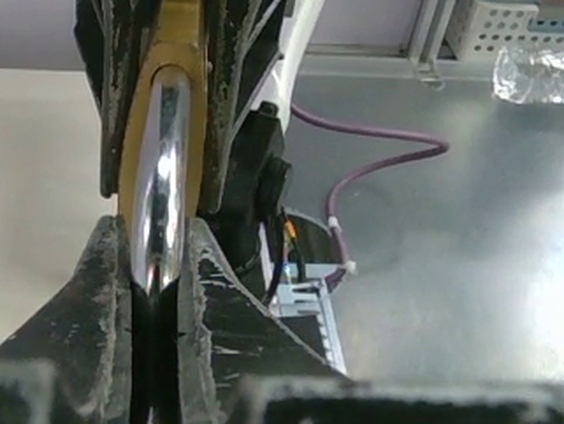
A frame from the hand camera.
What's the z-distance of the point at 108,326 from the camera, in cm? I'd say 9 centimetres.
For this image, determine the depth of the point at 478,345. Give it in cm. 59 centimetres or so.
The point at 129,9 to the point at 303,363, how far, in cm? approx 12 centimetres
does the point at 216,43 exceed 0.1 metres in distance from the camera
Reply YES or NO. YES
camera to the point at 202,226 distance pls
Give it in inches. I'd say 5 inches.
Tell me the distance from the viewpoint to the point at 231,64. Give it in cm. The point at 231,64 sits about 18 centimetres away.
